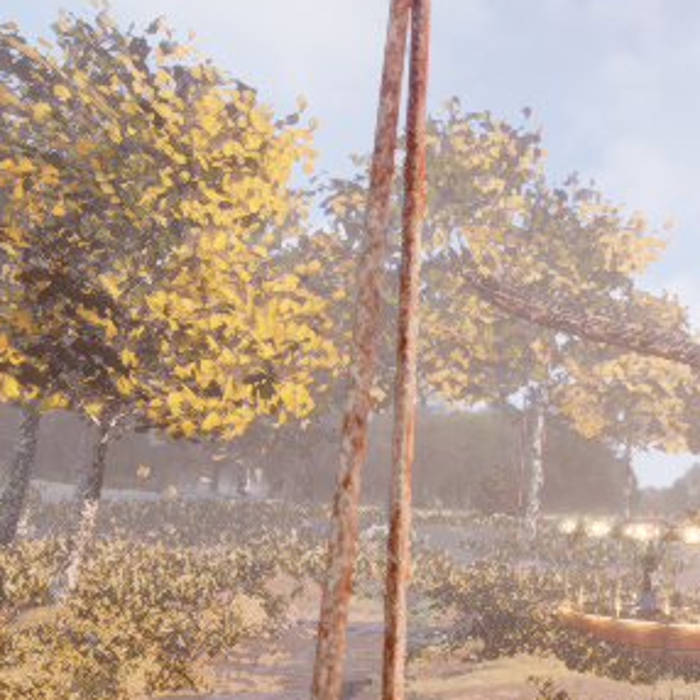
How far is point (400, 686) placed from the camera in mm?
1068

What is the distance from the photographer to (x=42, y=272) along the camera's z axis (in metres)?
23.8

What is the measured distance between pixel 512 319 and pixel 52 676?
49.8 m

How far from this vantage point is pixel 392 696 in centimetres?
106

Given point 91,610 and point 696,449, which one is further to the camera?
point 696,449

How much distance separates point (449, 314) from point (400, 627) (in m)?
66.2

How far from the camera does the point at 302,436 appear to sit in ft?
226

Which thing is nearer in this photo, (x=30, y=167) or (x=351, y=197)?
(x=30, y=167)

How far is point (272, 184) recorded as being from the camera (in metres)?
30.6

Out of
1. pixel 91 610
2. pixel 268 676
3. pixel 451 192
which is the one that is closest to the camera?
pixel 268 676

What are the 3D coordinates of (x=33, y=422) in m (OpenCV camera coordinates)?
(-15.74, 3.56, 45.59)

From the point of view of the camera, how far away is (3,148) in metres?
29.0

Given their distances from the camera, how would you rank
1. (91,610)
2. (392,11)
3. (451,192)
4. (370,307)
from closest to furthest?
(370,307)
(392,11)
(91,610)
(451,192)

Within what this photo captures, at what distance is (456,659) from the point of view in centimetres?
2955

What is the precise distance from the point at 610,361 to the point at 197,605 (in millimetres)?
46845

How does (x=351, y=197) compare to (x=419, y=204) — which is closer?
(x=419, y=204)

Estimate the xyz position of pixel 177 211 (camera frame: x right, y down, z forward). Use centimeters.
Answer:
(-545, -479, 2808)

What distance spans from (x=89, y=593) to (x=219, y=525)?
131 feet

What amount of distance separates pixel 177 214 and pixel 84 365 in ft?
19.9

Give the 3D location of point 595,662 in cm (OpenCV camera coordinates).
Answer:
(871, 1078, 2659)

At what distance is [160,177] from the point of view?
98.0ft

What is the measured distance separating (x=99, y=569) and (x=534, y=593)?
21.2m

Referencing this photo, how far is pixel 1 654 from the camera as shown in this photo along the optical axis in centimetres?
2366
